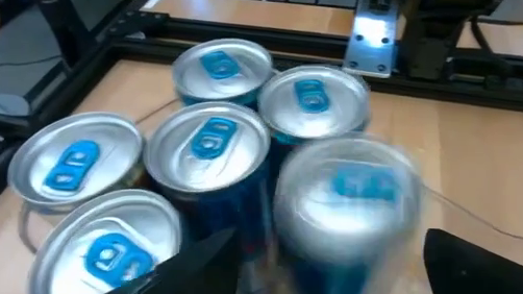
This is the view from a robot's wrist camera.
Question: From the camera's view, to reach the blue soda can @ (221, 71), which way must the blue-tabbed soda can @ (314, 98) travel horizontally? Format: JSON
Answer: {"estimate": "left"}

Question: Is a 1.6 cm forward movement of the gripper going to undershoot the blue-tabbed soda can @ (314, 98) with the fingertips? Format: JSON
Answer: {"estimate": true}

